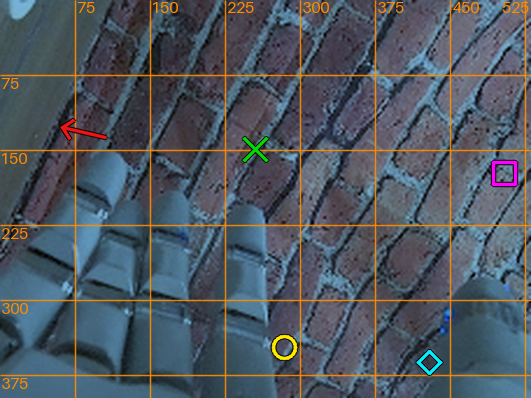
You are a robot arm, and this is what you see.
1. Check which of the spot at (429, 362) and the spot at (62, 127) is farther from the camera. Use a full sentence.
Between the spot at (429, 362) and the spot at (62, 127), the object deeper in the scene is the spot at (429, 362).
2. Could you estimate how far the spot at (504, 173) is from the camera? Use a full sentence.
The range from the camera to the spot at (504, 173) is 85.6 cm.
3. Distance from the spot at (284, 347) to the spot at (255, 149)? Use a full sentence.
The distance from the spot at (255, 149) to the spot at (284, 347) is 31.1 cm.
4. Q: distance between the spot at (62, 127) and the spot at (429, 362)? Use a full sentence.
The real-world distance between the spot at (62, 127) and the spot at (429, 362) is approximately 70.6 cm.
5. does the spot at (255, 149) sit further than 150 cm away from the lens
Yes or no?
No
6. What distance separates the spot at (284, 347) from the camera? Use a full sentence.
The distance from the camera to the spot at (284, 347) comes out to 84.9 cm.
